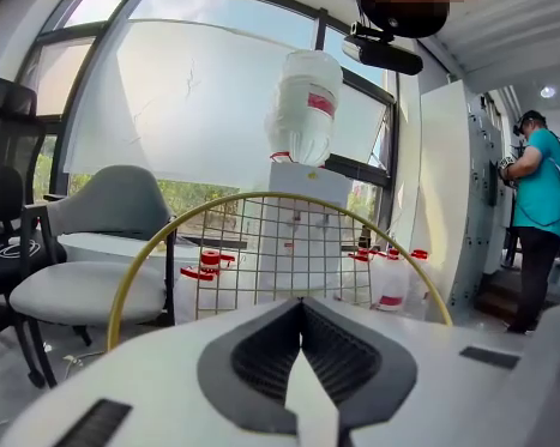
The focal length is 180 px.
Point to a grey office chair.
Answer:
(92,285)

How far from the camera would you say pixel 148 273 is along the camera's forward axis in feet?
1.729

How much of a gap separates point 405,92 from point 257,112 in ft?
4.558

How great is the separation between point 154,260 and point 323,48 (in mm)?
1782

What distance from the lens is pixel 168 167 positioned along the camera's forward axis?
3.232 feet

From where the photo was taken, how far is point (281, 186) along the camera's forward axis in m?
0.506

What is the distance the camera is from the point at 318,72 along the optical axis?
50.2cm

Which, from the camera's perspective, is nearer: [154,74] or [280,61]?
[154,74]

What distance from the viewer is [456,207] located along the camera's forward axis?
2.833 feet

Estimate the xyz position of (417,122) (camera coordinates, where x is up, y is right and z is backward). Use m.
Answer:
(0.821, 1.127, -1.108)

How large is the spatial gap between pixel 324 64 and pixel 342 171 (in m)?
0.848

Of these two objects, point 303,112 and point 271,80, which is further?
point 271,80

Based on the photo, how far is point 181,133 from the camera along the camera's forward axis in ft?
3.161

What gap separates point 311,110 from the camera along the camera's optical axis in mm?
528

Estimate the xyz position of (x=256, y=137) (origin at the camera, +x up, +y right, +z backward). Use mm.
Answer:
(554, -162, -1088)

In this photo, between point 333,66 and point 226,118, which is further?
point 226,118

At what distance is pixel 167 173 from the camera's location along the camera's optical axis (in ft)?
3.250

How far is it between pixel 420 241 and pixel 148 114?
2.046 meters
